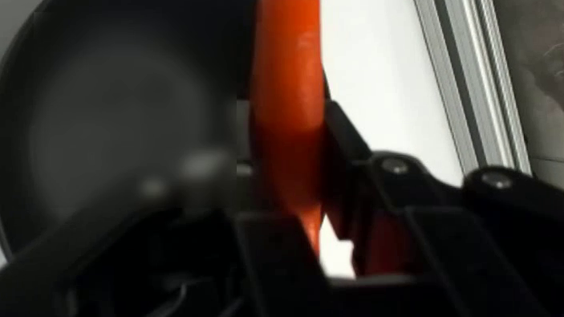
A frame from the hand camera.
Find the real distance, not the image one, between the spot at x=8, y=315 and the spot at x=178, y=38. In millimeters, please. Leave out the unit. Answer: 206
Find the real distance, not the image one, between the spot at x=303, y=5 and the spot at x=327, y=163. In millimeters, please. Leave out the unit. Answer: 40
Find the real distance, not the image one, between the spot at x=33, y=309 and the spot at x=162, y=32. In millimeters, please. Leave out the unit. Answer: 202
From where this photo was taken, how far away is the spot at x=178, y=38 in millimeters? Leave out the unit. Answer: 270
Is it the spot at x=162, y=32 or the spot at x=33, y=309 that's farther from the camera? Answer: spot at x=162, y=32
In this picture, how far from the camera is the spot at x=327, y=163 in millimeters? Leave out the unit. Answer: 152
Pick the farther one: the spot at x=116, y=227 or the spot at x=8, y=315. Answer: spot at x=116, y=227
What is the distance between the camera and the spot at x=303, y=5 in millimeters? Leave out the unit. Answer: 149
